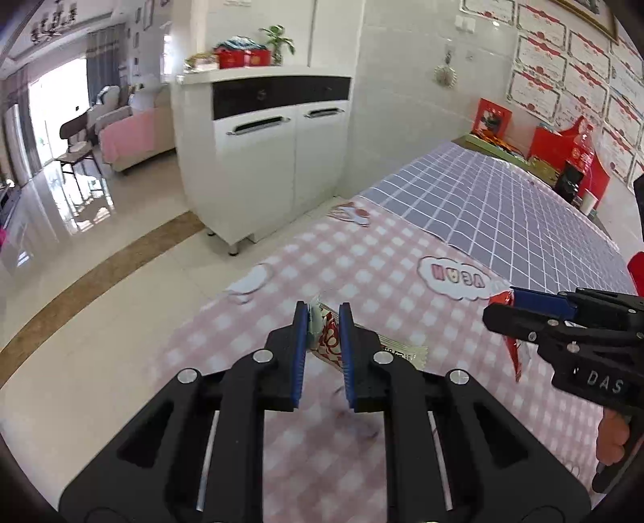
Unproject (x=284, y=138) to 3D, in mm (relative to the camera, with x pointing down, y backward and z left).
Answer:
(-497, -1030, 174)

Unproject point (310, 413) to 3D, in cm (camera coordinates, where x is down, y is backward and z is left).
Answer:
(10.2, -13.0, 0.8)

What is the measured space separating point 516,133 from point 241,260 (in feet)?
4.824

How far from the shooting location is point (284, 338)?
87 mm

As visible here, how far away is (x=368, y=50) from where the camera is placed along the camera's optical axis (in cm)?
102.5

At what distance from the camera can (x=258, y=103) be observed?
81.9 centimetres

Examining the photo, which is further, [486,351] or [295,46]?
[295,46]

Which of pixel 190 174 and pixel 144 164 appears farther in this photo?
pixel 144 164

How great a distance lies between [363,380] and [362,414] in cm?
9.7

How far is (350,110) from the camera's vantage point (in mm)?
1276

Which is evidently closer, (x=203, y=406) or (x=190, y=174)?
(x=203, y=406)

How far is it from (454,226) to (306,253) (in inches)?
8.18

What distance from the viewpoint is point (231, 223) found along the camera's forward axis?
1.060 m

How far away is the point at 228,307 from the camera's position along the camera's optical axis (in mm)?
178

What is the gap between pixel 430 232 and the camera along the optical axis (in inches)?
11.12

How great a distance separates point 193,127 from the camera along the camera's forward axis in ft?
2.727

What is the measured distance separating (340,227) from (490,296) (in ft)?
0.591

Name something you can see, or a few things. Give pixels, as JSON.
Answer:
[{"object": "polished floor", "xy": [80, 209]}, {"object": "window", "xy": [52, 113]}]
